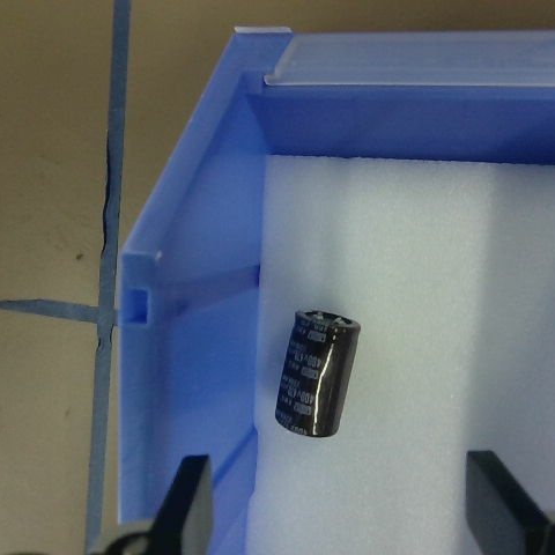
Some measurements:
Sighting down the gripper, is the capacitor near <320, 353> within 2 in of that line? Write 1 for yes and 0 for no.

1

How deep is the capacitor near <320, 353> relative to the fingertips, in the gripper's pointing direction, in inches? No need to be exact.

Around 3 in forward.

